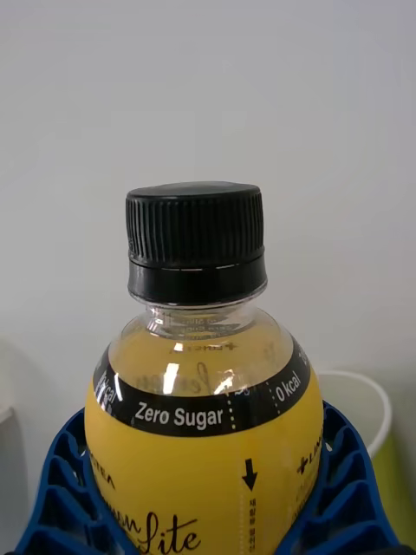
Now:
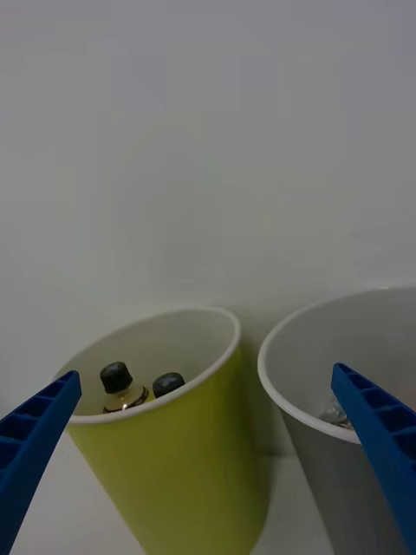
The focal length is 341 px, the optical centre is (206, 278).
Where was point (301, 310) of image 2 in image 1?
out of view
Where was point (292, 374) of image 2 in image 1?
out of view
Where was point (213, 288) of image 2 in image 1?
[333, 339]
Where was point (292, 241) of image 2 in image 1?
out of view
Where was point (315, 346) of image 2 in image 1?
out of view
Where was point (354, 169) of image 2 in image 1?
out of view
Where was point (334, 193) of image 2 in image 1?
out of view
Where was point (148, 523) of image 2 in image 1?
out of view
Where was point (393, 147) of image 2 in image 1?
out of view
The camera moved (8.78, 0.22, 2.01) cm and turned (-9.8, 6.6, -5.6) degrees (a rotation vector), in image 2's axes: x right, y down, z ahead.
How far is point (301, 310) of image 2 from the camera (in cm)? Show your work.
In image 1: out of view, so can't triangulate
Estimated depth ≈ 33.7 cm
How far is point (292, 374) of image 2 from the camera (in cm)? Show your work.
In image 1: out of view, so can't triangulate
Estimated depth ≈ 30.6 cm
